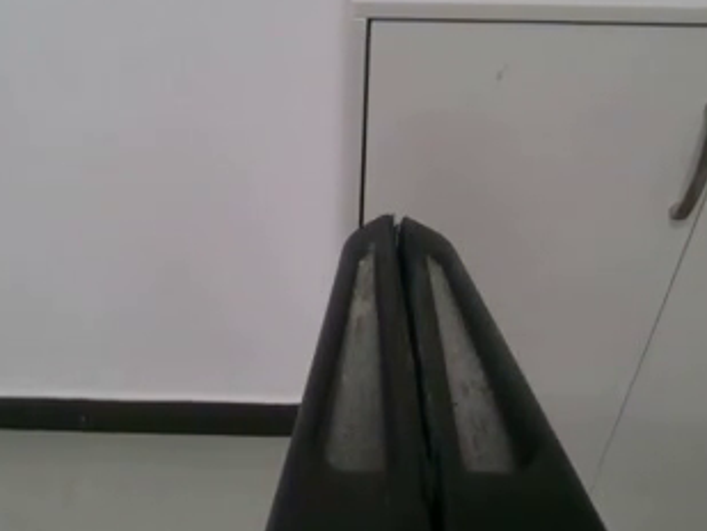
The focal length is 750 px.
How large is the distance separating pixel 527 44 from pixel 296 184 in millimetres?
369

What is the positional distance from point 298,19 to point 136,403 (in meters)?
0.53

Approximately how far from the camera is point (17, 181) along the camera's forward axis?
724 millimetres

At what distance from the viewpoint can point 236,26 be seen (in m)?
0.63

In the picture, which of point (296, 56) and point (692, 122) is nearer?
point (692, 122)

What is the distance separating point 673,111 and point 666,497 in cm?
39.4

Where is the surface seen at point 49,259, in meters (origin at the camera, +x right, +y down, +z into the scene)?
(-0.323, -0.006, 0.785)

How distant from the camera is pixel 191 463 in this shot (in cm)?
92.4

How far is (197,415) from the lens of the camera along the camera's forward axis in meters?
0.93

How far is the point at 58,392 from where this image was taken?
0.92 m

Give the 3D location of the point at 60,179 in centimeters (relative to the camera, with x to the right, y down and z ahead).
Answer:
(-28.6, -8.3, 72.3)

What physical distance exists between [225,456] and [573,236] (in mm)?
605

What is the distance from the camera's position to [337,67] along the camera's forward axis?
0.65 m

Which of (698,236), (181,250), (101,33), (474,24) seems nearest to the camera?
(474,24)

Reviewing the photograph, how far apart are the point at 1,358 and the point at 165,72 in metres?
0.44

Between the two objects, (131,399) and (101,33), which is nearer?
(101,33)

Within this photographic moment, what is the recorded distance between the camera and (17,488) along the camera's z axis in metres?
0.89

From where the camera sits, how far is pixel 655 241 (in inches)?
18.91

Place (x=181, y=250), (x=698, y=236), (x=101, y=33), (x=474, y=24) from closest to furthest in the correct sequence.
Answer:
(x=474, y=24) < (x=698, y=236) < (x=101, y=33) < (x=181, y=250)

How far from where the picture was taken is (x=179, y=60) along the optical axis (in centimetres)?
64.9

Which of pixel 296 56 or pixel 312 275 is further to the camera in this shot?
pixel 312 275

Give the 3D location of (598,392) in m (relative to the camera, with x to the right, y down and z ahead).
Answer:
(0.186, 0.097, 0.574)

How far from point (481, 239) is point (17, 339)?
24.40 inches
